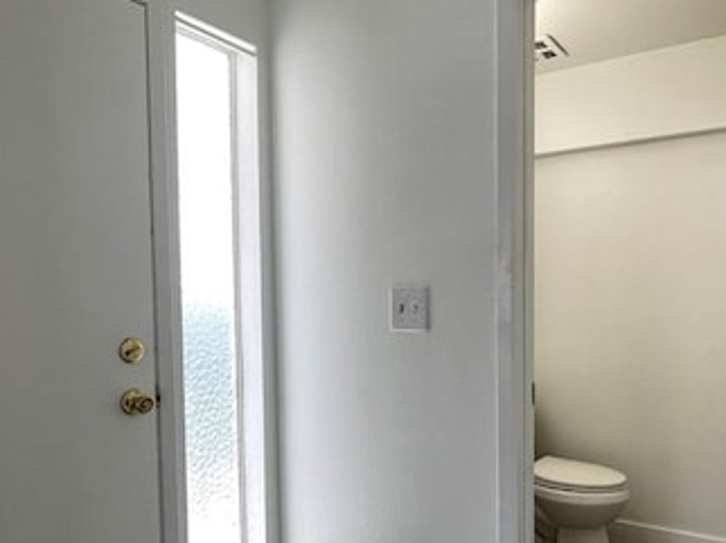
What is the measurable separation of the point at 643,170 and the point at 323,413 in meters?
1.94

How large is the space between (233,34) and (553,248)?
1.85 metres

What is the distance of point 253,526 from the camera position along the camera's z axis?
1866 mm

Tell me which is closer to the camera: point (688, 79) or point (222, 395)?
point (222, 395)

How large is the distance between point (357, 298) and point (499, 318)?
47 cm

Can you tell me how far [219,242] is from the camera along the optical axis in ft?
6.10

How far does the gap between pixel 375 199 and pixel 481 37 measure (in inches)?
19.6

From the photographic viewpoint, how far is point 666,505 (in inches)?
98.7

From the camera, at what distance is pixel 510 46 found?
141cm

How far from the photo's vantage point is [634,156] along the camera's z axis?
2.68 metres

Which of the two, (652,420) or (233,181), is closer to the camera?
(233,181)

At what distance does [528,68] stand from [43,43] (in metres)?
1.09

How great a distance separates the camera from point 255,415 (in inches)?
73.5

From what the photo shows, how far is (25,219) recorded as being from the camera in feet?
4.52

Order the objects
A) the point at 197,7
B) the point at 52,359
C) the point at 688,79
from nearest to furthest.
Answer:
the point at 52,359 < the point at 197,7 < the point at 688,79

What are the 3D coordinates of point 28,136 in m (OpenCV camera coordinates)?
(-0.69, -0.28, 1.40)

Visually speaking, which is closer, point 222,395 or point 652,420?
point 222,395

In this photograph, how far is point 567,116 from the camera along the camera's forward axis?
285cm

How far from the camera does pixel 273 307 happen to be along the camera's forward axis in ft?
6.22

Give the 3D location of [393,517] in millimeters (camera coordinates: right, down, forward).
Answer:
(97, 707, 1601)

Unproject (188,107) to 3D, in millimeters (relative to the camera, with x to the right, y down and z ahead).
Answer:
(-474, -457, 1799)

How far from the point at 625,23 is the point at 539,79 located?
622 millimetres

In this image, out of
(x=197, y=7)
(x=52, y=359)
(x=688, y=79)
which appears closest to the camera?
(x=52, y=359)
